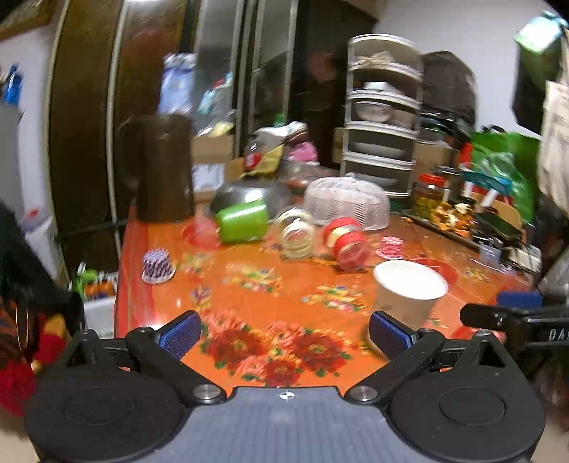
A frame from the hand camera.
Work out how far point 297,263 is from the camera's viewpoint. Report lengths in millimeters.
approx. 433 millimeters
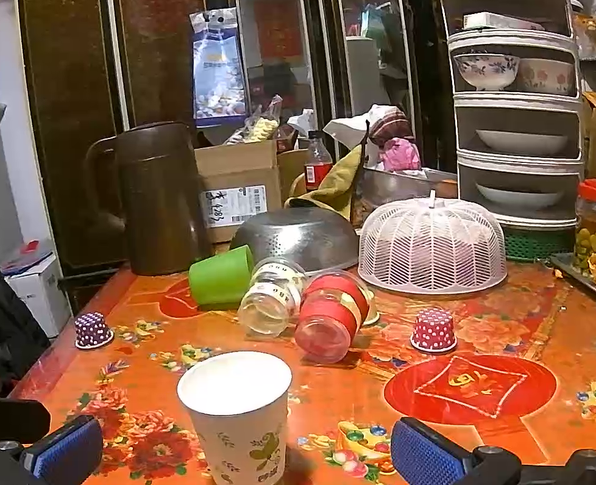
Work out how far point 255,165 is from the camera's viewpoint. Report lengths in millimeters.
approx. 896 millimeters
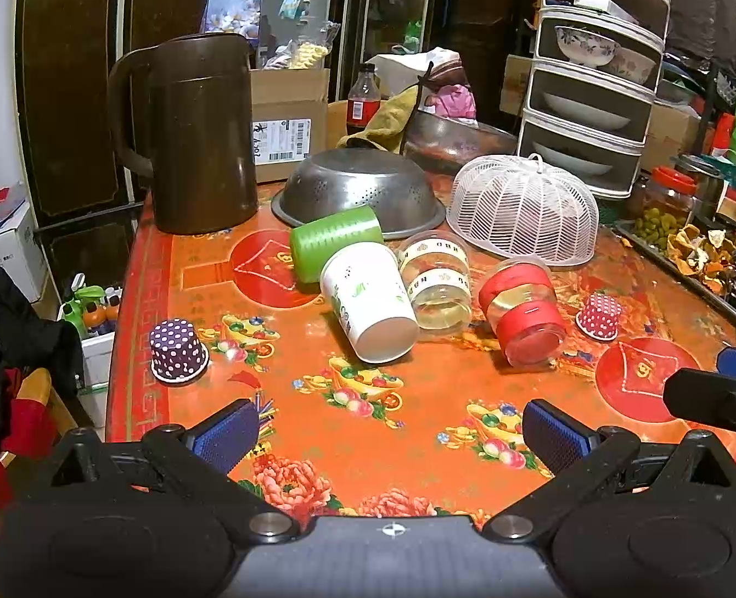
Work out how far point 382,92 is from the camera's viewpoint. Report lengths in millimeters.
approx. 729 millimeters
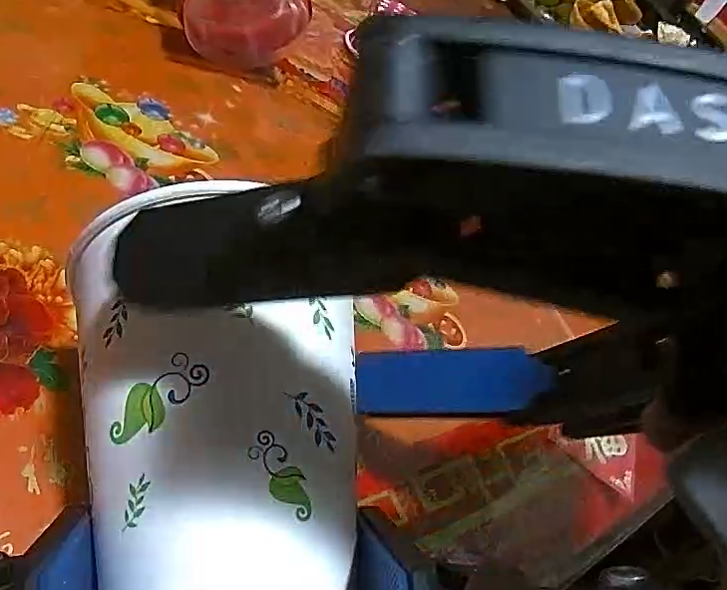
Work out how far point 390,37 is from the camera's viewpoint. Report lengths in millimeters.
approx. 77 millimeters
